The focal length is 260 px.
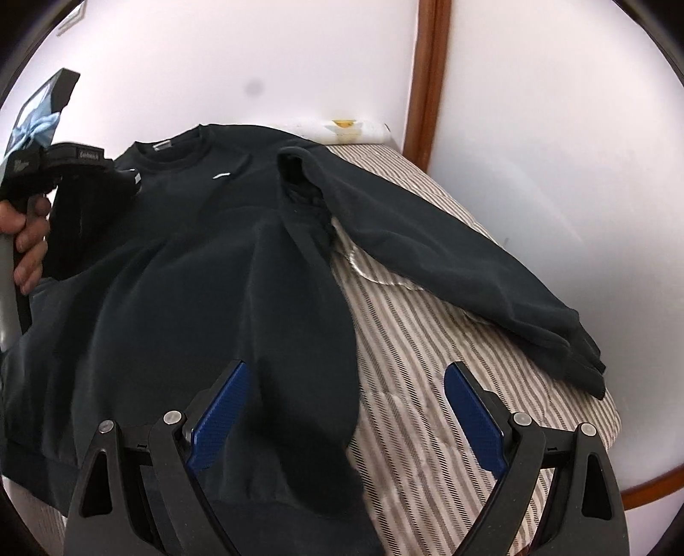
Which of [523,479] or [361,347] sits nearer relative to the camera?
[523,479]

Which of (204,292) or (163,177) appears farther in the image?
(163,177)

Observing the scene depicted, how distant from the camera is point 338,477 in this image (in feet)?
0.350

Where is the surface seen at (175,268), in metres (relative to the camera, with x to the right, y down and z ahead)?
(-0.141, -0.017, 0.187)

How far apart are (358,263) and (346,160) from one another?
0.257m

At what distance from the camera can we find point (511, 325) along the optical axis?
18.8 centimetres

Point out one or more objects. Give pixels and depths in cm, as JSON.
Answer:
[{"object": "black long-sleeved sweatshirt", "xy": [180, 257], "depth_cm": 20.1}, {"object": "white packet", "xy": [346, 128], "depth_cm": 46.0}, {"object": "striped bed cover", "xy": [419, 342], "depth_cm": 19.4}]

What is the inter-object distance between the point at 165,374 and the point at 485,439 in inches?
6.86

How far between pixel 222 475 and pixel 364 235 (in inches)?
8.11

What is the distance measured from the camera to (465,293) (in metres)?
0.204

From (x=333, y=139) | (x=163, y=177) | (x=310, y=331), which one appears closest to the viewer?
(x=310, y=331)

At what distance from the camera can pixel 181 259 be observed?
0.197 metres

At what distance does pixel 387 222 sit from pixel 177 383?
0.736ft

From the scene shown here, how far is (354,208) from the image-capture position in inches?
9.54

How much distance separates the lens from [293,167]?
235mm

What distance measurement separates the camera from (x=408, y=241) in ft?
0.744

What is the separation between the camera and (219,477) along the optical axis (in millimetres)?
103

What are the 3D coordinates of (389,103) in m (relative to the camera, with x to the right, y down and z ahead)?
(0.099, -0.417, 0.485)
